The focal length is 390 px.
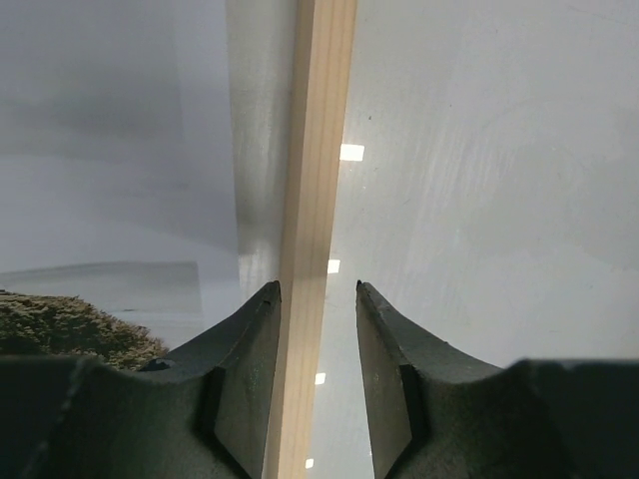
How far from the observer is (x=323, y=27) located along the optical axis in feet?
0.411

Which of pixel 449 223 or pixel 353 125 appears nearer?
pixel 353 125

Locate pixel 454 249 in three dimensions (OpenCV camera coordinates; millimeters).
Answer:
(69, 2, 203)

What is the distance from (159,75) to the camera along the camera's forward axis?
5.17 inches

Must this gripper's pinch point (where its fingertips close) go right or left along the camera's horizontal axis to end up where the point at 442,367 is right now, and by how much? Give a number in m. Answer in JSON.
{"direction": "right", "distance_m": 0.024}

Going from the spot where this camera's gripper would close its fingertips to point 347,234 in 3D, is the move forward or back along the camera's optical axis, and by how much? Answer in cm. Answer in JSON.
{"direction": "forward", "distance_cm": 3.0}

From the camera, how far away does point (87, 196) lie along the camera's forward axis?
0.138 m

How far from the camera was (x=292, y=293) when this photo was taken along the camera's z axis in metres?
0.155

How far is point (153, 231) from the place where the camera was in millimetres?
150

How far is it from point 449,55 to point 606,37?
0.086 meters

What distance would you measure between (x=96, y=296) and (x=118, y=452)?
13.1 centimetres

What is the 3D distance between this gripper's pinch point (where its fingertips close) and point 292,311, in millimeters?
16

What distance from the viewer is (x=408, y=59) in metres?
0.158

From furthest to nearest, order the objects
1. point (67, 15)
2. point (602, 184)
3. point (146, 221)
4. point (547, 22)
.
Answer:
point (602, 184) > point (547, 22) > point (146, 221) > point (67, 15)

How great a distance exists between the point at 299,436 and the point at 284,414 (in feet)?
0.061

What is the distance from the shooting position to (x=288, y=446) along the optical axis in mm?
186

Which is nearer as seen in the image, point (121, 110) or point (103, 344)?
point (121, 110)

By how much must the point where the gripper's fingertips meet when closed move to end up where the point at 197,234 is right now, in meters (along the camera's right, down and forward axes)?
(-0.048, -0.022, 0.006)

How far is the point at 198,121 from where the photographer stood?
140 millimetres

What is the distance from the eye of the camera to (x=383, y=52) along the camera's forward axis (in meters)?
0.154

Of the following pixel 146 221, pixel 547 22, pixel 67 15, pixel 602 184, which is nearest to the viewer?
pixel 67 15

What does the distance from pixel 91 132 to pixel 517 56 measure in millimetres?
177

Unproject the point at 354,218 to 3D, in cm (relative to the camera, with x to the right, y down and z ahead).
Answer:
(1.5, -1.3, 17.7)

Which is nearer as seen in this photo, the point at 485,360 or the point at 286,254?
the point at 286,254

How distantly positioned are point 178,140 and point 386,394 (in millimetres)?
112

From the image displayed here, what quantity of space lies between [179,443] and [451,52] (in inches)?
6.71

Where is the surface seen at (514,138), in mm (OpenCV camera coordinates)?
(94, -52, 189)
